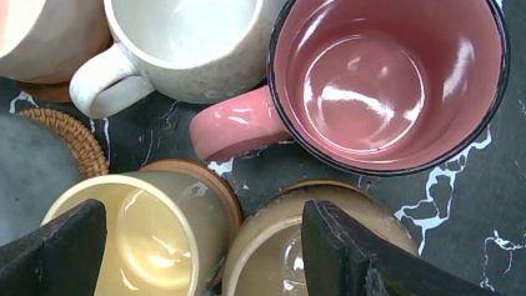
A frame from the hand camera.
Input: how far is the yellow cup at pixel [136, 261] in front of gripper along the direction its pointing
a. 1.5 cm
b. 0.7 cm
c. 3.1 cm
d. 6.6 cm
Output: d.
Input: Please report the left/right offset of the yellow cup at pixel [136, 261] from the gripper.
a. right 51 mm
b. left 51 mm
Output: b.
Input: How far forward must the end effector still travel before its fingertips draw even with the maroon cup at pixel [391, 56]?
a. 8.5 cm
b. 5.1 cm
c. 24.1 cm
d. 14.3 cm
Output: d.
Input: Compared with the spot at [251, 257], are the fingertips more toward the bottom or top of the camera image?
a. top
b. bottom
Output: a.
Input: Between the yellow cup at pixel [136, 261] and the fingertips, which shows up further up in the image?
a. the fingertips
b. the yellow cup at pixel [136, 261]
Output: a.
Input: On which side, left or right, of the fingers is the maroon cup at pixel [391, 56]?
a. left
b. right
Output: b.
